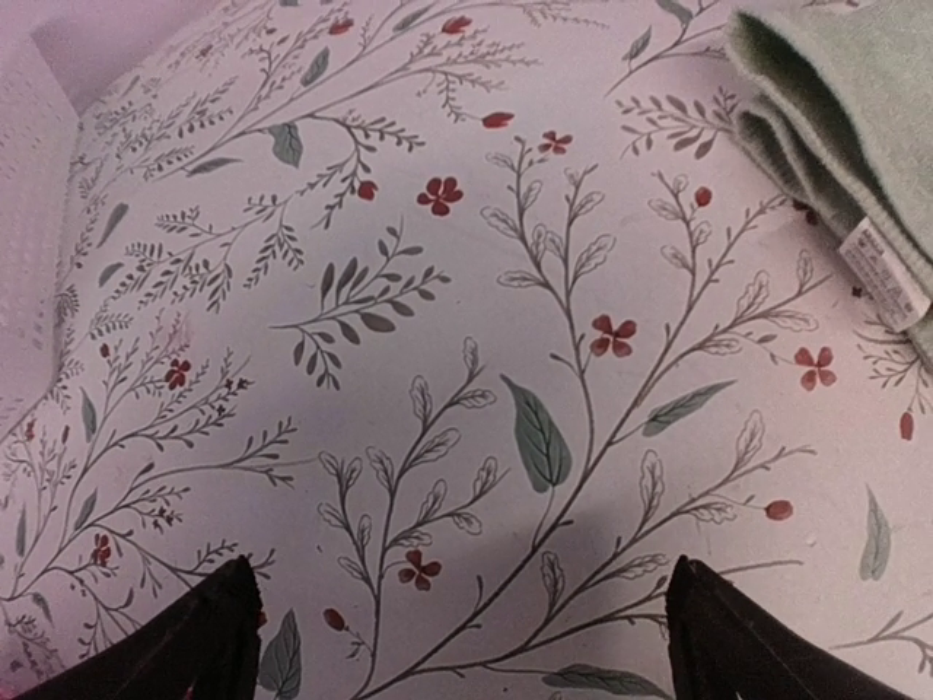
[request] Which side should the white care label at (885, 277) be moved toward, right or left in this photo, to come in line with the gripper?
[reply] Left
[request] To be placed on the small sage-green terry towel at (837, 124), does the white care label at (885, 277) have to go down or up in the frame?
[reply] Up
[request] Moving left or right — which one takes the gripper away from the small sage-green terry towel at (837, 124)?
[reply] Left
